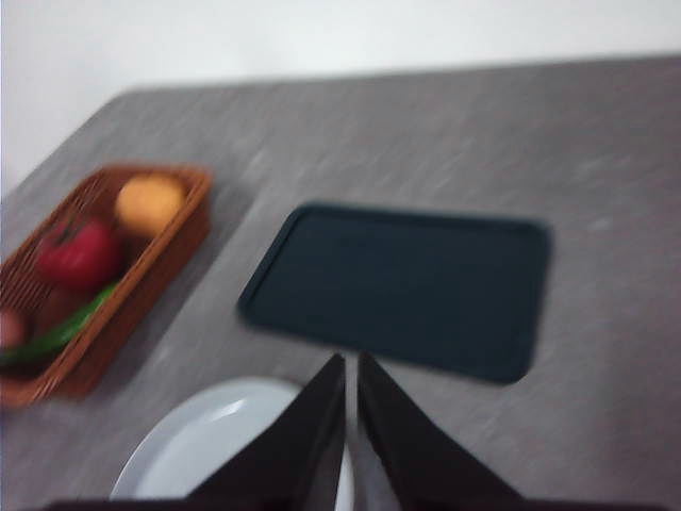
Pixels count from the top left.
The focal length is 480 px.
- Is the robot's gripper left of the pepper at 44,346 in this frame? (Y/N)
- N
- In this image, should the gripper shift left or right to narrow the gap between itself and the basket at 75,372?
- left
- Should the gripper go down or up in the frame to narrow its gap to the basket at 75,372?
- down
